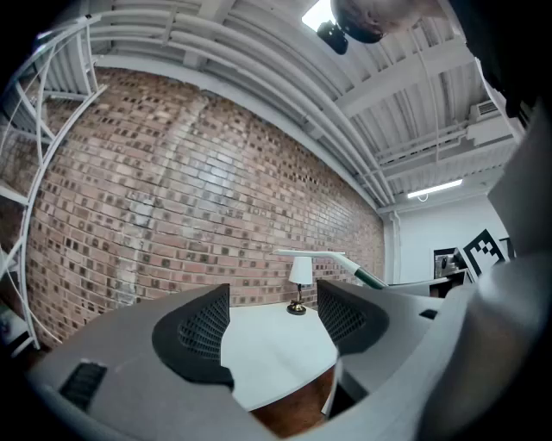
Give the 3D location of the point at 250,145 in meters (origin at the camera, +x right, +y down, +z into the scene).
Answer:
(-0.204, -0.607, 0.970)

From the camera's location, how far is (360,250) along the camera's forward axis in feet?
6.72

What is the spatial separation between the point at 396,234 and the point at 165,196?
548.1 cm

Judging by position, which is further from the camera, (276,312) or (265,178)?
(265,178)

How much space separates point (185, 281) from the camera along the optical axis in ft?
1.92

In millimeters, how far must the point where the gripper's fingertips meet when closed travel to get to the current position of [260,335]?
602

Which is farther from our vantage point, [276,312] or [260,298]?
[260,298]

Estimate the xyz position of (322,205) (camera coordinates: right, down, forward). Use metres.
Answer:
(0.535, -0.168, 1.440)

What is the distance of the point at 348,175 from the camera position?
2139 mm

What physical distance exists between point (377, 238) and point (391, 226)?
1.39 meters

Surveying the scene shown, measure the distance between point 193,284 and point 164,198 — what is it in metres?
0.50

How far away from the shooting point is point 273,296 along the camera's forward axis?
89.9 cm

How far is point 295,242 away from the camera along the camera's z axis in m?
1.10

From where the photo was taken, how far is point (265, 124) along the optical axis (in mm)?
1109

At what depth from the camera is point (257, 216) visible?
36.32 inches

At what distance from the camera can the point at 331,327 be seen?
0.07m

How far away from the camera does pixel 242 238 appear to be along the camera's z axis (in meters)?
0.83

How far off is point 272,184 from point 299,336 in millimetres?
1020

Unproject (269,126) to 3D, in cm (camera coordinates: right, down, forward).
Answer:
(-6.0, -94.5, 114.0)

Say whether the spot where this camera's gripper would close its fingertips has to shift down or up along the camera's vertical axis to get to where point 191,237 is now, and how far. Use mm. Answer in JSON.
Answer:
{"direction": "down", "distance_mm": 43}

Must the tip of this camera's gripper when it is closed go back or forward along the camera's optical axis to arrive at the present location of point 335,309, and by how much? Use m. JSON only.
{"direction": "back", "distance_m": 0.042}

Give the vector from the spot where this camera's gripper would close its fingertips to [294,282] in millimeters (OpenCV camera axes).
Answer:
(114, 345, 671)

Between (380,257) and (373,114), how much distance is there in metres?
3.56

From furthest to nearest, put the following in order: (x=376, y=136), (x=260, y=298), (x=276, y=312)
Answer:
(x=376, y=136) → (x=260, y=298) → (x=276, y=312)

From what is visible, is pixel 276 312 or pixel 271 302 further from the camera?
pixel 271 302

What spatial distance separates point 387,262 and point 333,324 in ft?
16.90

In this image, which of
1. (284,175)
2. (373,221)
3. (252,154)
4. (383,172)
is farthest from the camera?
(373,221)
